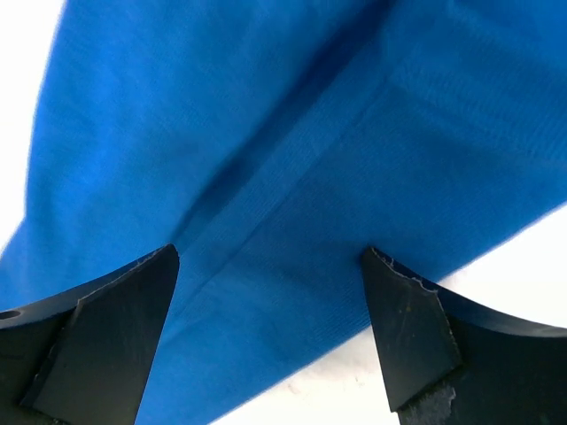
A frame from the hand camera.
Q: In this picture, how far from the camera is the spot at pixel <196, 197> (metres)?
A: 0.155 metres.
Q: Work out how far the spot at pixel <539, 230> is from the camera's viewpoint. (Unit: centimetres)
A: 12.3 centimetres.
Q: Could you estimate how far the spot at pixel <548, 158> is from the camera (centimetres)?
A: 11.0 centimetres.
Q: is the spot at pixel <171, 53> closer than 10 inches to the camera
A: Yes.
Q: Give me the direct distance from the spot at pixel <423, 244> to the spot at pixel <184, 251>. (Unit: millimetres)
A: 108 millimetres.
